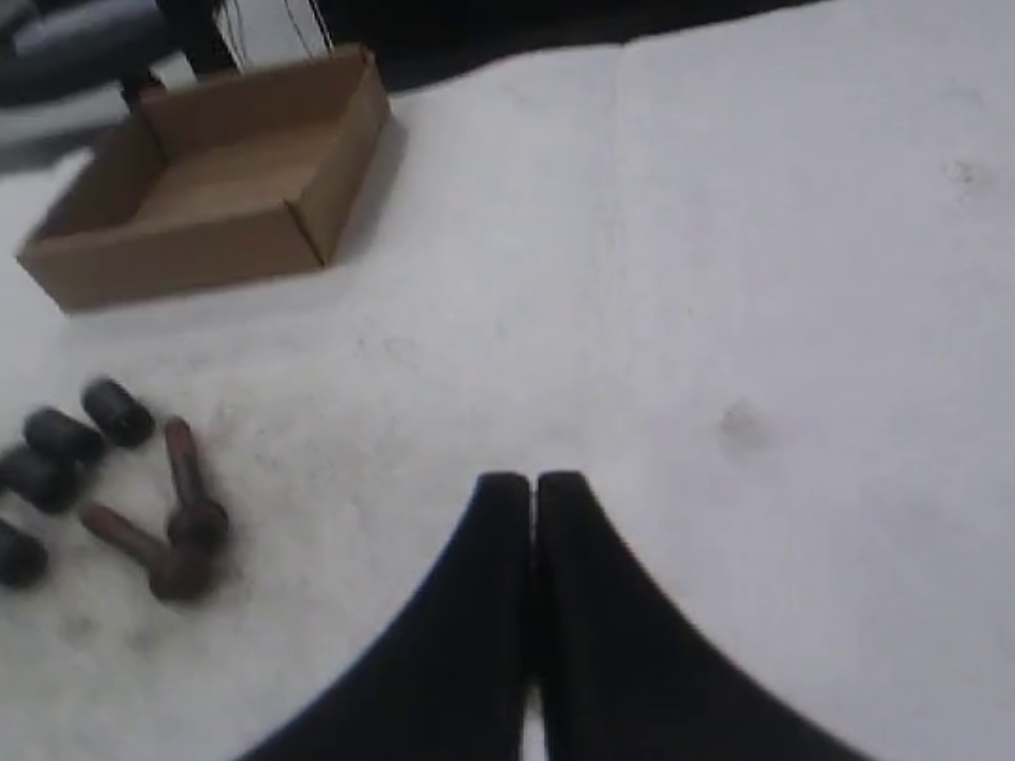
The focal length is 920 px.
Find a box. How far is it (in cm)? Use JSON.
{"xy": [225, 183], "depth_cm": 53.3}
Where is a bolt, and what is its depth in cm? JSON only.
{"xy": [179, 569], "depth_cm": 30.6}
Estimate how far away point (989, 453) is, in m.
0.275
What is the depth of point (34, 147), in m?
0.640
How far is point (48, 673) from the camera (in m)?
0.298
